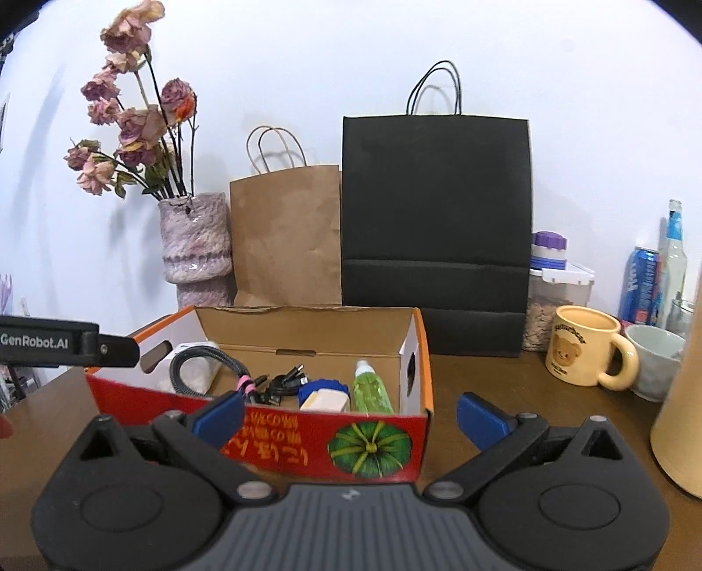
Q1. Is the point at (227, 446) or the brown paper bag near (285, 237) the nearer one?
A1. The point at (227, 446).

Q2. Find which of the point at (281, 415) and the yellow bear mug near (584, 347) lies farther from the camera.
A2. The yellow bear mug near (584, 347).

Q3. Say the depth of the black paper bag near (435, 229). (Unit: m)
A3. 0.399 metres.

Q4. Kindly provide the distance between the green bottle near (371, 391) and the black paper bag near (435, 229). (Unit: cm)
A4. 22.2 centimetres.

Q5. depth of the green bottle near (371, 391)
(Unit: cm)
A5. 31.5 centimetres.

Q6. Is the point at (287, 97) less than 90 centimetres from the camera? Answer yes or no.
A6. Yes.

